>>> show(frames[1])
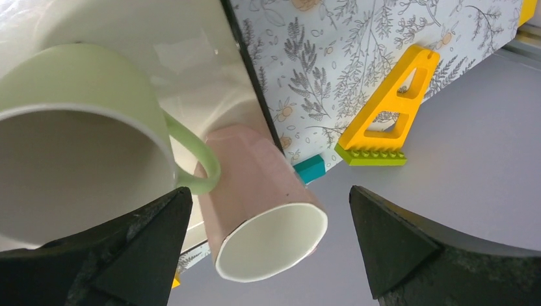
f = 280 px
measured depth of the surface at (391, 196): 0.34 metres.
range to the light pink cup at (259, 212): 0.16 metres.
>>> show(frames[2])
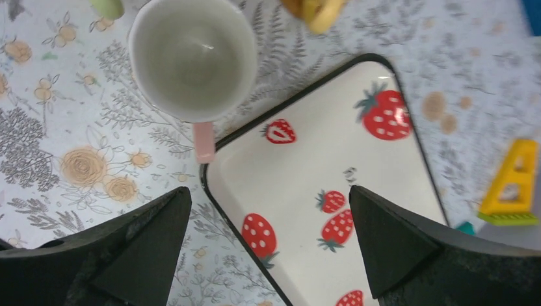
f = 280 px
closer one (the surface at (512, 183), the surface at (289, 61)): The surface at (289, 61).
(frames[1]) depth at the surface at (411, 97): 0.31 metres.
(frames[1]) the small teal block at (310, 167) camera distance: 0.32 metres.
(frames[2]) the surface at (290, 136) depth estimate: 0.33 metres.
